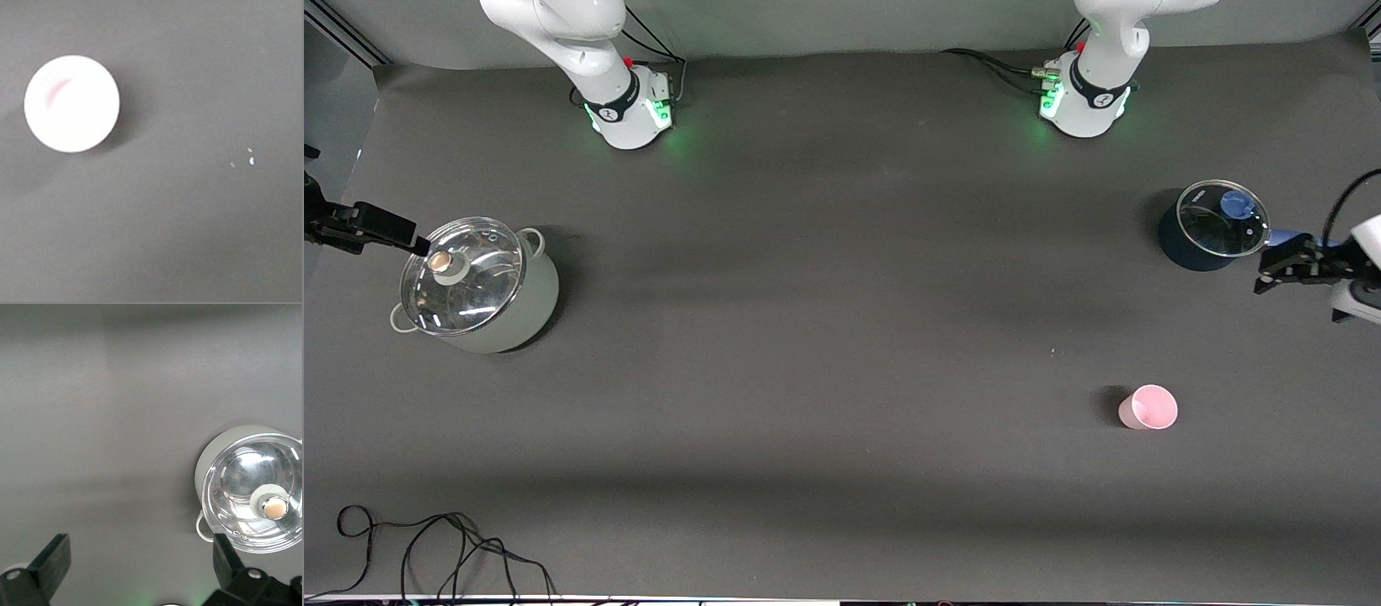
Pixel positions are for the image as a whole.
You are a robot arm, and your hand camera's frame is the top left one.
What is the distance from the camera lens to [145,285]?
1.779 ft

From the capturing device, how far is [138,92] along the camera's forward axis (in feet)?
1.743

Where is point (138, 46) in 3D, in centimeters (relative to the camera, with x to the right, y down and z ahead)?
(-1.3, -9.9, 52.9)

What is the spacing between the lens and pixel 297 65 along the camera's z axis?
0.550 meters

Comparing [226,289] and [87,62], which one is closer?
[87,62]

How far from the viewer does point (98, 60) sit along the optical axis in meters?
0.525

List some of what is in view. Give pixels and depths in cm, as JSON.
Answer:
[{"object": "cup", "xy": [71, 104], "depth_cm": 46.2}]

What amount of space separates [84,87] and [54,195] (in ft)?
0.407

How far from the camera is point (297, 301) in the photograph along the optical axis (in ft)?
1.848

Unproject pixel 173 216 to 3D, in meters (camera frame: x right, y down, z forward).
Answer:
(0.021, 0.064, 0.542)

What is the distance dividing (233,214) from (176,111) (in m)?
0.116

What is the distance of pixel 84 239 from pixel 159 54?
0.192 meters

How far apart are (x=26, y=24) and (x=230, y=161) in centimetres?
23.5

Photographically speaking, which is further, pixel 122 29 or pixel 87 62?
pixel 122 29

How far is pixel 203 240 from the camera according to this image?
54.7 centimetres

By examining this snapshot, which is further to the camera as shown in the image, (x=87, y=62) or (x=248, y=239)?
(x=248, y=239)

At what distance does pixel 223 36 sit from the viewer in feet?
1.767

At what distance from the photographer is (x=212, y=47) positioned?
53.8 cm
